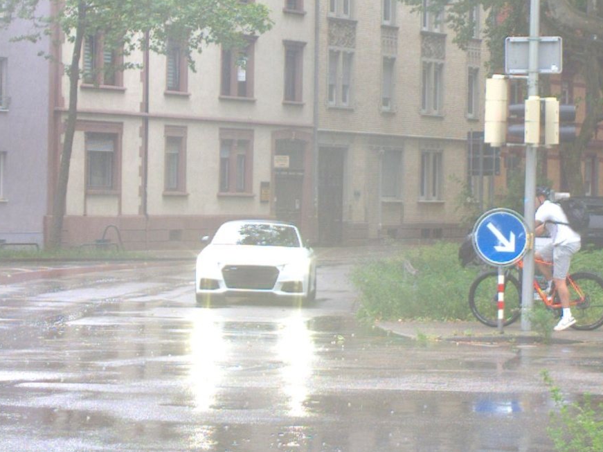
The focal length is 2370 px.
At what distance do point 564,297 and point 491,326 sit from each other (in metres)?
3.11

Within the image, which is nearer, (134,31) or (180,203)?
(134,31)

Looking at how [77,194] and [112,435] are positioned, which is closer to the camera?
[112,435]

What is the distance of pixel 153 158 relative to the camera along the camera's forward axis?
7657cm

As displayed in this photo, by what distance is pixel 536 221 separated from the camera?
27677 mm

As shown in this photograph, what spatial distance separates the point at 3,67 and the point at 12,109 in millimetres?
1281

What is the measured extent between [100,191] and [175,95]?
532 cm

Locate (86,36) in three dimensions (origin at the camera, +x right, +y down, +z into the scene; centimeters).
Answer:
(-664, -583, 7323)

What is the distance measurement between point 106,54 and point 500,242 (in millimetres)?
47779

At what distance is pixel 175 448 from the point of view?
13.5 meters

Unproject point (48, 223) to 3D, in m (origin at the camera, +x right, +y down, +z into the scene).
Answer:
(-7.69, -0.06, 72.01)

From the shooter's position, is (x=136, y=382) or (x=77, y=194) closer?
(x=136, y=382)

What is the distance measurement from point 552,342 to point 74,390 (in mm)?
11009

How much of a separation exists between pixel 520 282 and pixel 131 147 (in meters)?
49.0

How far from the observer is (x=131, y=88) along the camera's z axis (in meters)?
75.3

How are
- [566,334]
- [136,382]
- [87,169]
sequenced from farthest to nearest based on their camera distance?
[87,169]
[566,334]
[136,382]

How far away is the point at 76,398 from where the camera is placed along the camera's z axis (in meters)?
16.6

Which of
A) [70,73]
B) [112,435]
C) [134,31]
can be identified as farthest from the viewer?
[70,73]

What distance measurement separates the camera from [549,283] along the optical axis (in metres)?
29.8

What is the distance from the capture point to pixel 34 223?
2809 inches

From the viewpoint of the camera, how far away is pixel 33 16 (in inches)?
2570

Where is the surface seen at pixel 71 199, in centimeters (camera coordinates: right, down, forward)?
(-708, -82, 7289)

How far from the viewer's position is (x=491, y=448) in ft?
90.8
